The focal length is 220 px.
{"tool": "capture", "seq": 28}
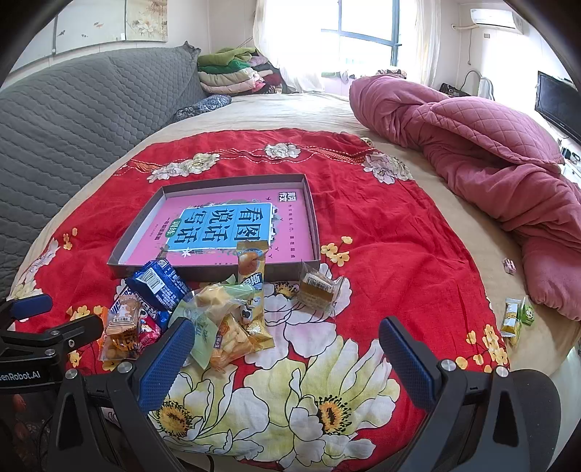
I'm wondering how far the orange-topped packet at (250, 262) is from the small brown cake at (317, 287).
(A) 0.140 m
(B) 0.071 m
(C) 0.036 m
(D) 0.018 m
(B)
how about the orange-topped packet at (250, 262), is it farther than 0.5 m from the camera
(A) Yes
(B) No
(B)
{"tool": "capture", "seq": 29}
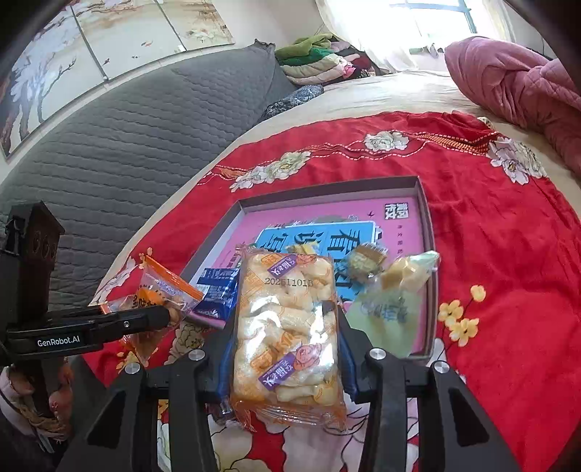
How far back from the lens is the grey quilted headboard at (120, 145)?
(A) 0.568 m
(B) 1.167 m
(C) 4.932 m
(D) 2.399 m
(A)
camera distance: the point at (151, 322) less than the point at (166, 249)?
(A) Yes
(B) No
(A)
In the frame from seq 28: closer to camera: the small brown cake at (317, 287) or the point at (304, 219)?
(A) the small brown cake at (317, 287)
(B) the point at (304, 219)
(A)
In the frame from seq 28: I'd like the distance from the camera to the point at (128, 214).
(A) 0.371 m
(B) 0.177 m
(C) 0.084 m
(A)
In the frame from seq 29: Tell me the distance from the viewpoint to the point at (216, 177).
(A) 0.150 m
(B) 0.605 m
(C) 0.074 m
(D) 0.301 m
(B)
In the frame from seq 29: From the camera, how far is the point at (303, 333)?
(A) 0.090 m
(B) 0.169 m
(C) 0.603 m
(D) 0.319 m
(A)
